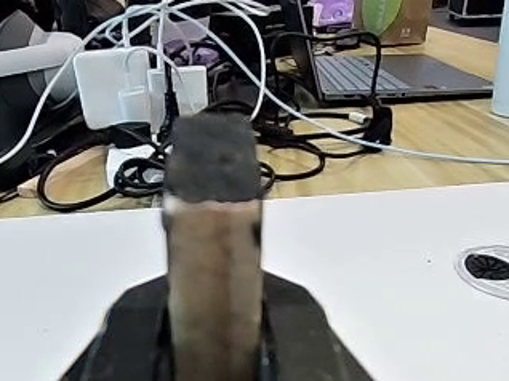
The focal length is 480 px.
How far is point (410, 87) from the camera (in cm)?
67.2
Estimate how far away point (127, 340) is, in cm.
7.2
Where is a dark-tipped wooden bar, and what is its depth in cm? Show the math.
Pixel: (212, 240)
Endpoints: (173, 359), (256, 360)
Span in pixels = sqrt((256 - 173)^2 + (360 - 359)^2) = 83 px
Actual span ≈ 1.2 cm
Distance = focal length * actual span / span in pixels = 480 * 1.2 / 83 = 6.9 cm
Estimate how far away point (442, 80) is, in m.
0.70
